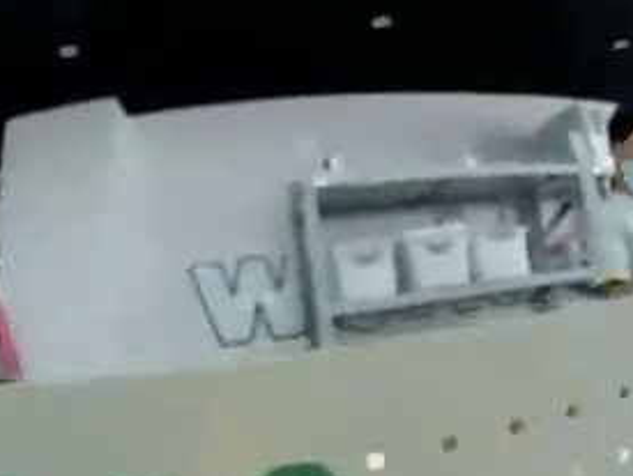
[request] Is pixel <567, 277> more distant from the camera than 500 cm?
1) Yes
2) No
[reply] 2
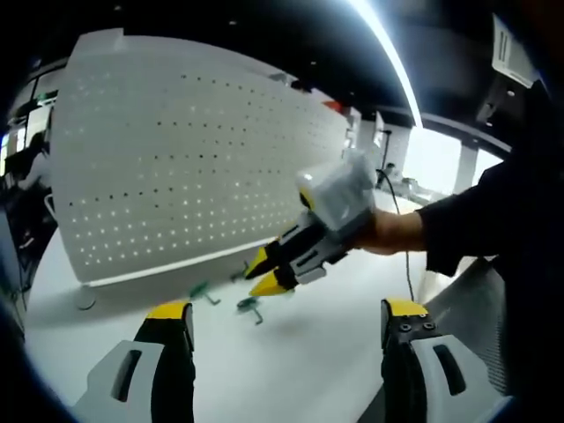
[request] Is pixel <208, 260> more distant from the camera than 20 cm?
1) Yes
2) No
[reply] 1
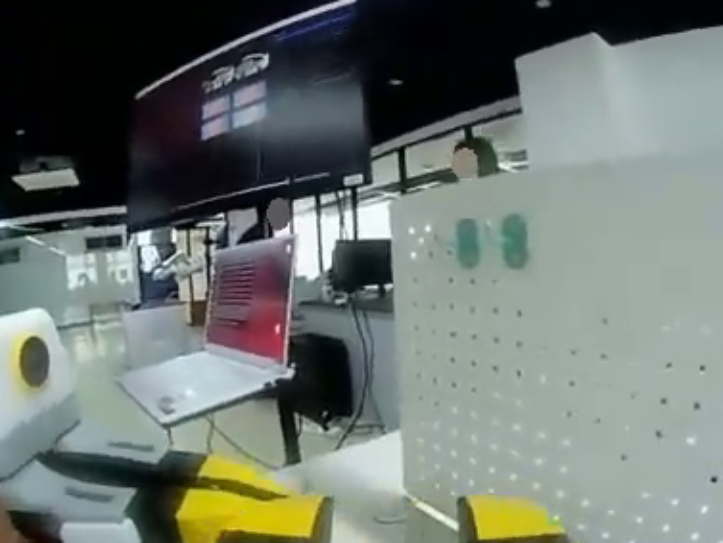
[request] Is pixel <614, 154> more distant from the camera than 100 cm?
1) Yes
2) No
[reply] 1
